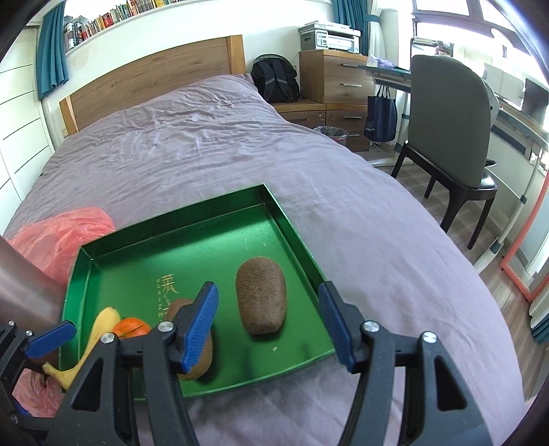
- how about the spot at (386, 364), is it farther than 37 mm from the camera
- Yes.
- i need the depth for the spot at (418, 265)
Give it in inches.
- 7.7 in or so.
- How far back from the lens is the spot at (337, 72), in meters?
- Around 1.108 m.
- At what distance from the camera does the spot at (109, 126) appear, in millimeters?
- The depth is 901 mm.
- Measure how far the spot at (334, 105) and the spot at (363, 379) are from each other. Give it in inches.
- Best guess: 63.6 in.
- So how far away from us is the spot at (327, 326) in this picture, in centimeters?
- The depth is 9.5 cm.
